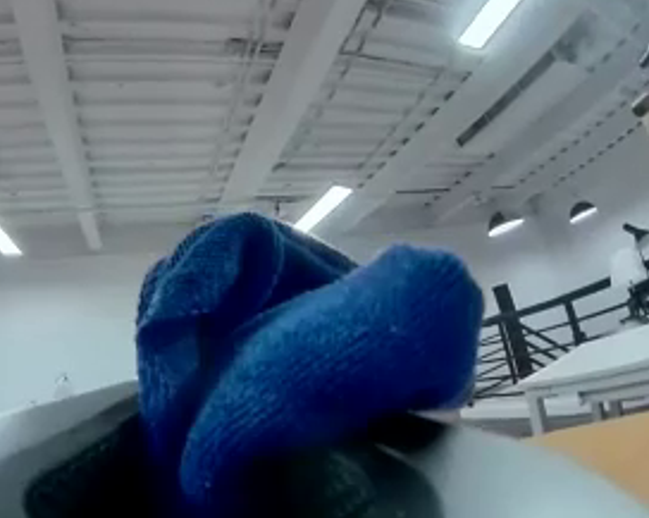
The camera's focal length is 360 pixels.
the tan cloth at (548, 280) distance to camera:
no tan cloth visible
depth of the surface at (230, 390):
0.06 meters
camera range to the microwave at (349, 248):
can't see any microwave
